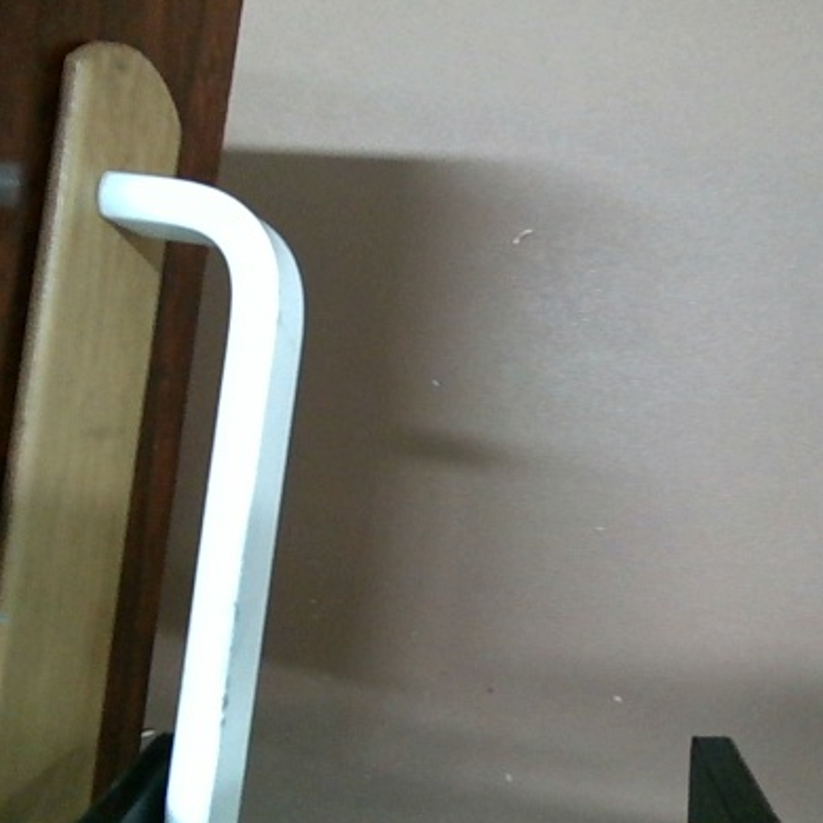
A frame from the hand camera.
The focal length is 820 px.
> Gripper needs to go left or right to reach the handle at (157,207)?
Left.
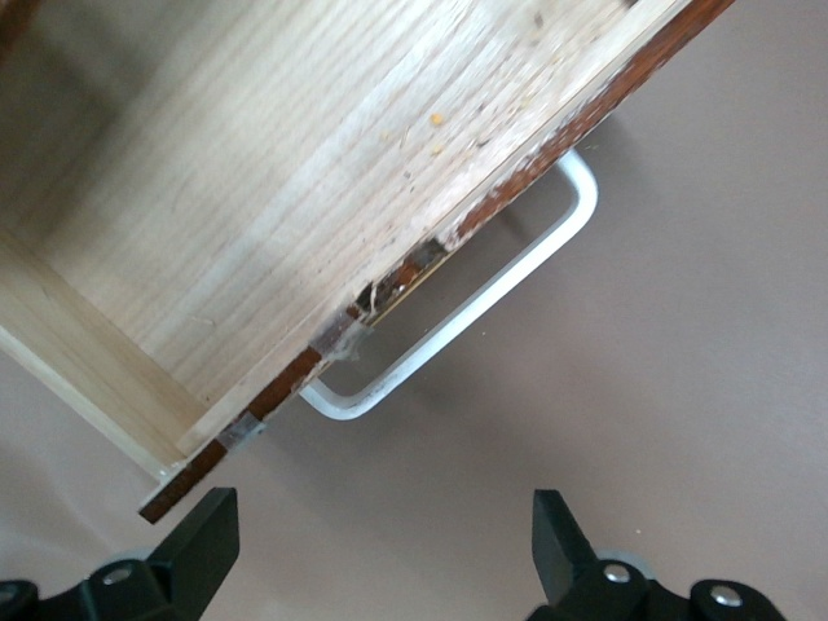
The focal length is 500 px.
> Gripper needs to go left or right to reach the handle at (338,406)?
Left.
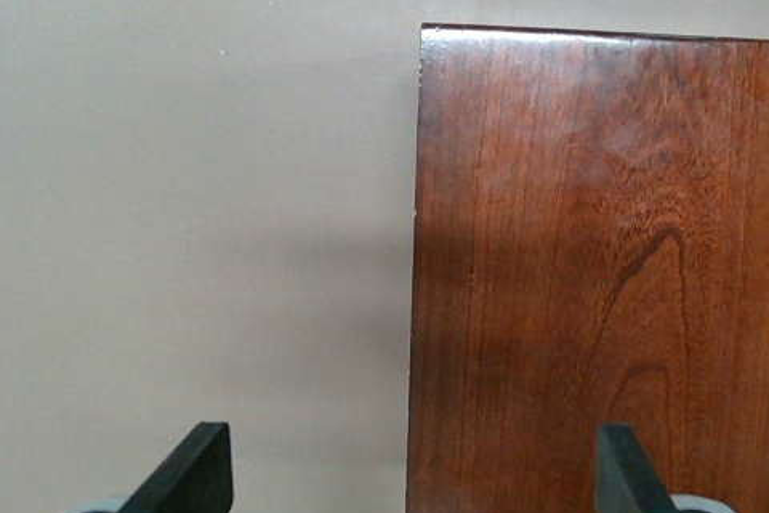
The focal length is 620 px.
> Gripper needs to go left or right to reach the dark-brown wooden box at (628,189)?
Right.
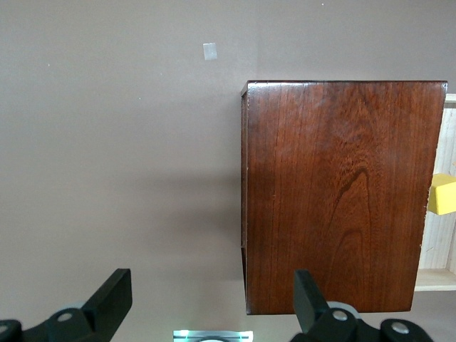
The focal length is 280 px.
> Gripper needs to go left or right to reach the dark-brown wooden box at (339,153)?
Right.
